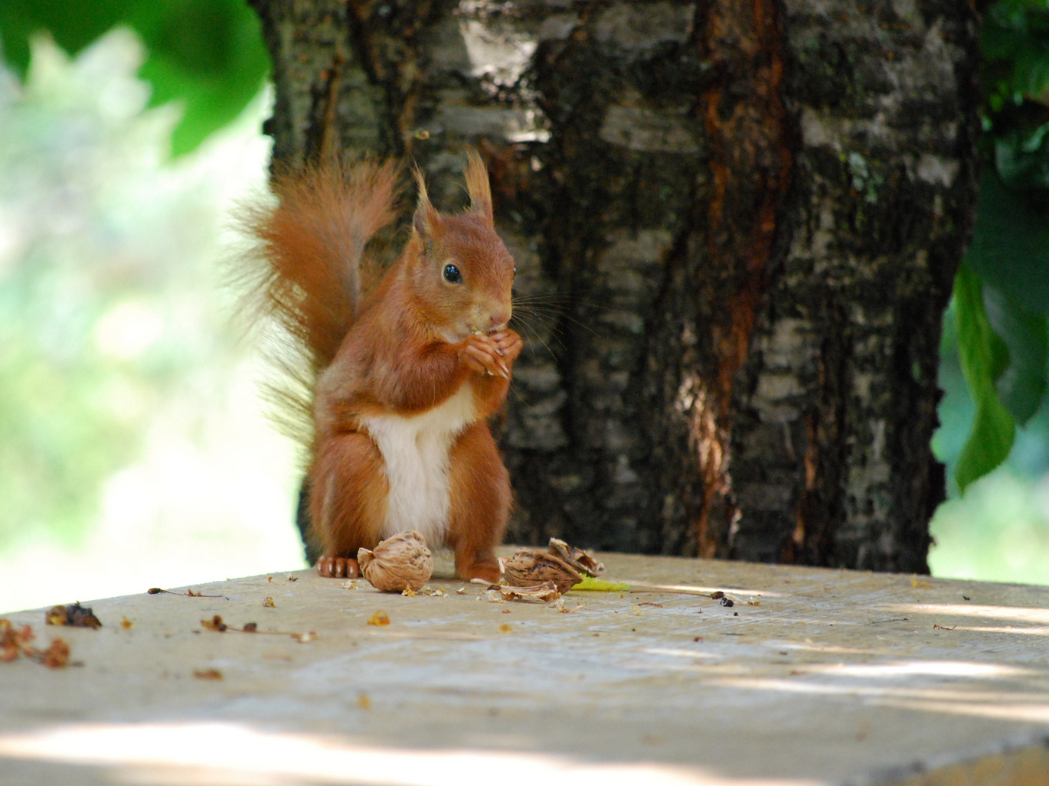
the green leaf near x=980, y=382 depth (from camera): 114.9 centimeters
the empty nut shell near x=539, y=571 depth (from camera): 91.5 centimeters
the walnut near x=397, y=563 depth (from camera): 90.1 centimeters
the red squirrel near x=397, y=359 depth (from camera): 95.2 centimeters
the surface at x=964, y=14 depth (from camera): 110.6 centimeters
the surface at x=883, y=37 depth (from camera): 108.7 centimeters
